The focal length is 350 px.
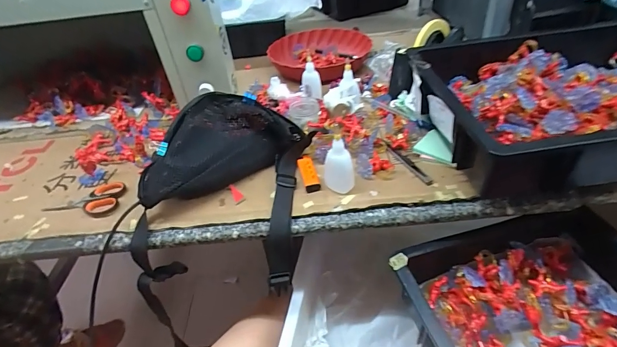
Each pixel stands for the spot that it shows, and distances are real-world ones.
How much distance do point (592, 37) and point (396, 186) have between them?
49.8cm

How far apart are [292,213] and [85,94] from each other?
0.648 meters

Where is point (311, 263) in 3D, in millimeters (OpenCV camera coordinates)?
(5, 170, 656)

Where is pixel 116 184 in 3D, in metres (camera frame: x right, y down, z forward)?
(-0.318, 0.018, 0.576)

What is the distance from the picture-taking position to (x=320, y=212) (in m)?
0.482

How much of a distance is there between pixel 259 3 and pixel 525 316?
88.5 centimetres

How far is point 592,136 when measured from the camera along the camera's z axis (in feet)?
1.238

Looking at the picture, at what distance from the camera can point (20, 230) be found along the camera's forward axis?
0.527 metres

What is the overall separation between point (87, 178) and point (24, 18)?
295 millimetres

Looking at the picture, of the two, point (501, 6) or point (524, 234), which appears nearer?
point (524, 234)

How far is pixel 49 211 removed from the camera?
0.542 m

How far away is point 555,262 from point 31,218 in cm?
80.7

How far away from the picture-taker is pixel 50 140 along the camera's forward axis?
2.409 feet

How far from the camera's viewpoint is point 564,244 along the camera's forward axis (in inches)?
20.58

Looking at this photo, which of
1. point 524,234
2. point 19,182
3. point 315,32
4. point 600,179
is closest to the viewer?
point 600,179

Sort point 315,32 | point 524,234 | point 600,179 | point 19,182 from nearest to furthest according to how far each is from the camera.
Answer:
point 600,179 < point 524,234 < point 19,182 < point 315,32

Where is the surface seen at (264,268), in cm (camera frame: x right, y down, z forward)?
(-16.5, 35.9, 130.3)

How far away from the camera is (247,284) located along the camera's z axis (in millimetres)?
1312

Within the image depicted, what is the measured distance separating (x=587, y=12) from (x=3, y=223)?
42.06 inches

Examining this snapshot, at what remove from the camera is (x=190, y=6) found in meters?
0.598

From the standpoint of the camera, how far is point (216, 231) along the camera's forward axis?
18.97 inches

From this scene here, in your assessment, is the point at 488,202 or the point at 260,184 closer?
the point at 488,202

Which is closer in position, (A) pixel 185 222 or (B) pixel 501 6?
(A) pixel 185 222
